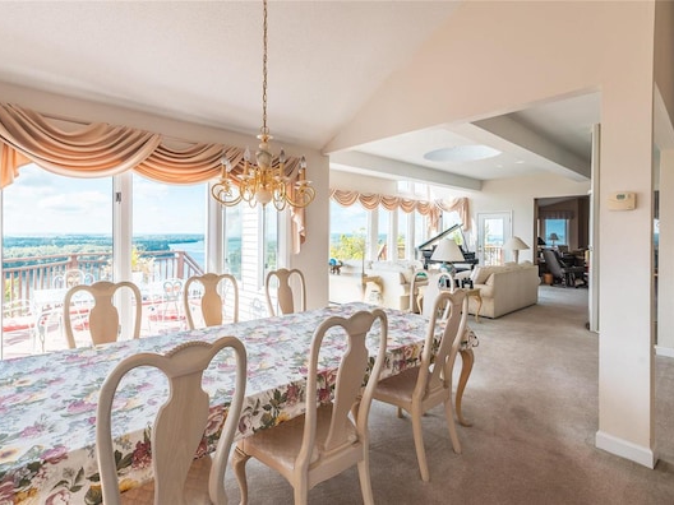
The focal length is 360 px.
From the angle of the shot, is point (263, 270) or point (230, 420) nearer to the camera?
point (230, 420)

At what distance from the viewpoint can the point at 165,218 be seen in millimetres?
3389

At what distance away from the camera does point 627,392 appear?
2.34m

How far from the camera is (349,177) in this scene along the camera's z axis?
26.3 feet

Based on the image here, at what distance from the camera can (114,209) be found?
305 centimetres

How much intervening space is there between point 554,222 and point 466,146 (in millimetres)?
7904

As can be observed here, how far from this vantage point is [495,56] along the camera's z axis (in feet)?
9.78

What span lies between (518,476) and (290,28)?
341 cm

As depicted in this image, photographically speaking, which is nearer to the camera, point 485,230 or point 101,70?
point 101,70

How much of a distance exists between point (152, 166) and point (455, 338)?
280 cm

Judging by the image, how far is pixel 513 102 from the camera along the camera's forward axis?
9.48ft

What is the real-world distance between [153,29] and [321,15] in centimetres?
125

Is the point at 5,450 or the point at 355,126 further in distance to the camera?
the point at 355,126

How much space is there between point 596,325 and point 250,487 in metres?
5.12

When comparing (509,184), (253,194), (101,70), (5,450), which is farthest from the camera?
(509,184)

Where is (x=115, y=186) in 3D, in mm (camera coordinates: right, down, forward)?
(-1969, -583, 3045)

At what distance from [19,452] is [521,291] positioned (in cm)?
701

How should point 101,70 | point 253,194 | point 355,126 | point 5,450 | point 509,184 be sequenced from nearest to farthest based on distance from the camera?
point 5,450 → point 253,194 → point 101,70 → point 355,126 → point 509,184

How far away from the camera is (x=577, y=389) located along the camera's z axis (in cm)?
329

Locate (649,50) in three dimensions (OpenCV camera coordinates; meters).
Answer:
(1.84, -1.20, 2.28)

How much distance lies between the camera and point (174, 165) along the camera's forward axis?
3195 mm

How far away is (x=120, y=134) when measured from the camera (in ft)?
9.48

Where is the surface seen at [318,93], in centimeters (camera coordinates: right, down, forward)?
(-20, -160, 362)
